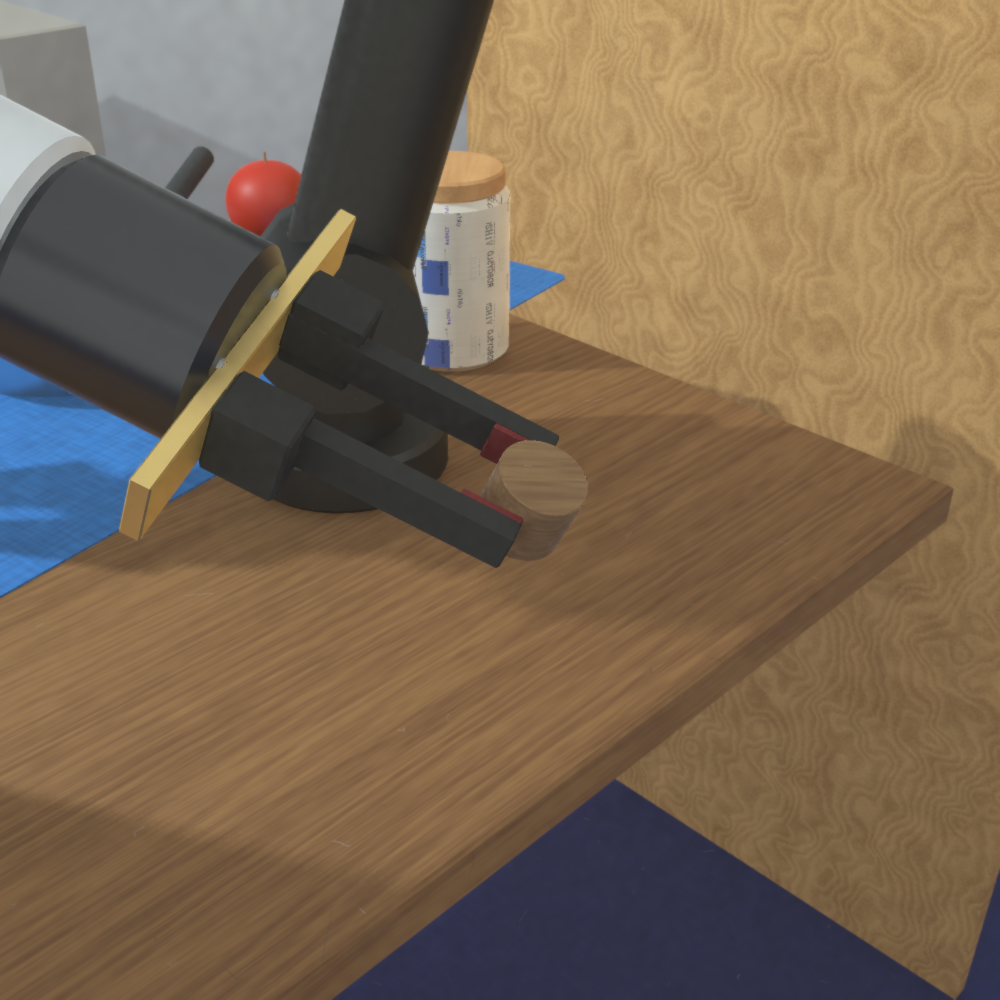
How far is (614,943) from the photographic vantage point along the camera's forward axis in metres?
1.462

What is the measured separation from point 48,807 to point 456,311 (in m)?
0.483

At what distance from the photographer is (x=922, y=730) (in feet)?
4.237

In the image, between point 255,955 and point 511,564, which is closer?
point 255,955

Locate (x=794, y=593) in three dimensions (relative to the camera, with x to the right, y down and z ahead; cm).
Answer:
(16.7, 5.3, 72.5)

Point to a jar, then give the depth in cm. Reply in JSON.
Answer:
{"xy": [466, 265], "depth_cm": 91.8}

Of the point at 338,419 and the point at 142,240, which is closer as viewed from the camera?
the point at 142,240

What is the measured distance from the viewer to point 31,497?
80.8cm

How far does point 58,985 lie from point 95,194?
1.059 ft

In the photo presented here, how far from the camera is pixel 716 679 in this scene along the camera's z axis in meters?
0.677

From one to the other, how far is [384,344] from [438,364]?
0.696ft

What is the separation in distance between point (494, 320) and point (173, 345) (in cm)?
63.6

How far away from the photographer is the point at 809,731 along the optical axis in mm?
1405

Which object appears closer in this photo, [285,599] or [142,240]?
[142,240]

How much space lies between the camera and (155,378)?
334 mm

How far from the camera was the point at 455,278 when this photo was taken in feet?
3.023

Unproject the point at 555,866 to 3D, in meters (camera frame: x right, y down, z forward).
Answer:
(0.068, 0.448, 1.560)

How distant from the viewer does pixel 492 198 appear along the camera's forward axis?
2.987 ft
